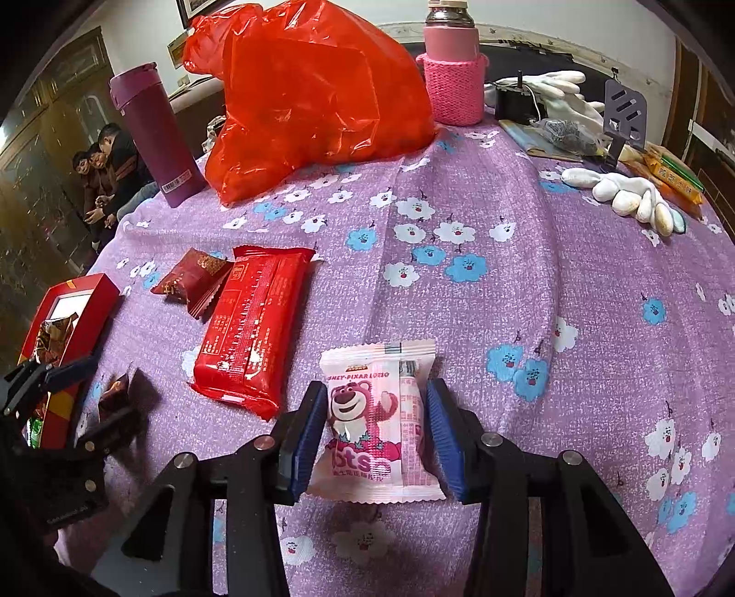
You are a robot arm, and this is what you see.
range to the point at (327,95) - 0.21 metres
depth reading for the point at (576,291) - 0.14 metres
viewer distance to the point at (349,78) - 0.20 metres
